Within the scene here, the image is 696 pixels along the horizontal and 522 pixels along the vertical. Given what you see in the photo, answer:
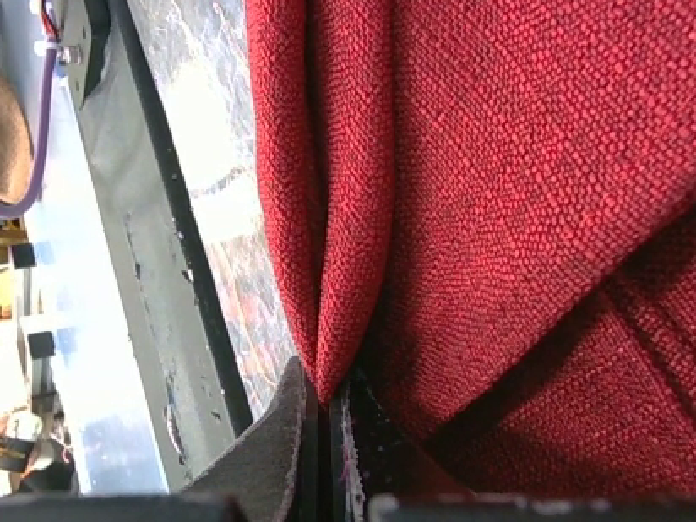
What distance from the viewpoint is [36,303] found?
775 millimetres

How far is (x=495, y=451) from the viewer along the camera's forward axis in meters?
0.11

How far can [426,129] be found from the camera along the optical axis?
110 mm

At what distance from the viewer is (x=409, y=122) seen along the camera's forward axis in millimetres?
113

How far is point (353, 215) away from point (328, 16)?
0.04 meters

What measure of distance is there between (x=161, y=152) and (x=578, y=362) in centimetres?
22.3

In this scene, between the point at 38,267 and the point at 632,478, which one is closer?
the point at 632,478

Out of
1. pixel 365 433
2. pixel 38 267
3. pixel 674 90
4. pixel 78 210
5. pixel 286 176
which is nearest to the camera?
pixel 674 90

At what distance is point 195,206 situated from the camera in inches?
9.58

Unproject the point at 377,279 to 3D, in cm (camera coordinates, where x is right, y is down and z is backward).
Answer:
(0.5, 0.3, -11.8)

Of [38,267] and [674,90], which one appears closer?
[674,90]

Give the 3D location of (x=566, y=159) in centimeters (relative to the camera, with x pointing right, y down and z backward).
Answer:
(2.9, -1.3, -8.9)

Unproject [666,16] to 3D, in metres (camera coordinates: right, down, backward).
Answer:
(0.036, -0.028, -0.076)

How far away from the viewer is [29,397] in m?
0.80

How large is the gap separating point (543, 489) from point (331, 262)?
51 millimetres

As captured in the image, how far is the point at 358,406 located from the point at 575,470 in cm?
3.6

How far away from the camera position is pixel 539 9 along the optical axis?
0.09m

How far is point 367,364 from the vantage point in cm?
13.0

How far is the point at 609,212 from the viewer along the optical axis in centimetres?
8.3

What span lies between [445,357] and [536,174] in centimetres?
3.5

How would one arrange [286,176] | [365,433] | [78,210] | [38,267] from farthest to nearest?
[38,267] → [78,210] → [286,176] → [365,433]

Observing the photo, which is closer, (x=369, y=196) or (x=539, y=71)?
(x=539, y=71)
